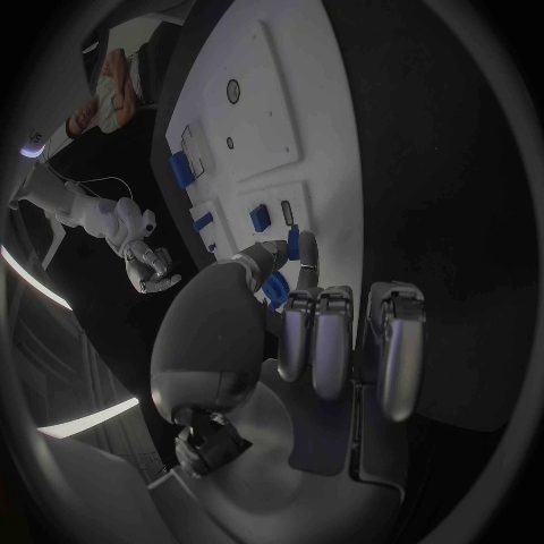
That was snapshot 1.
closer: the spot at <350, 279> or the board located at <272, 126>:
The board located at <272, 126>.
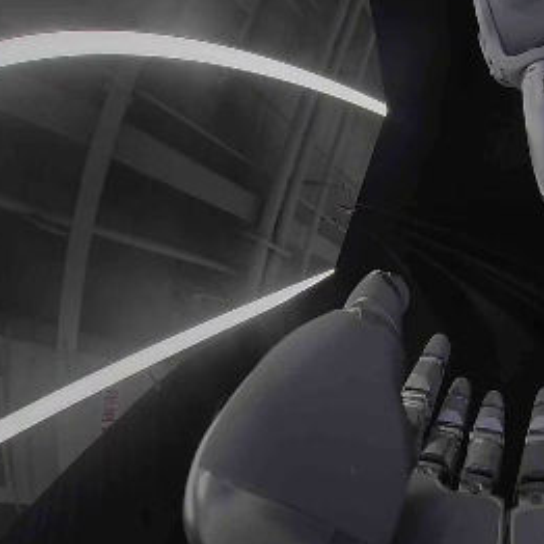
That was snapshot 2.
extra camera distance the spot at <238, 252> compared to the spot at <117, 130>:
0.960 meters.
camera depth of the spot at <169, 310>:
2.557 meters.
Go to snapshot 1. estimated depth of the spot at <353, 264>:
0.145 meters.
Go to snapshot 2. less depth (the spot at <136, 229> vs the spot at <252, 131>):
The spot at <136, 229>.
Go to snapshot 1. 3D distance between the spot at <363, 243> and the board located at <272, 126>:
0.118 meters.
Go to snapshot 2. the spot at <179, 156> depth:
2.177 meters.
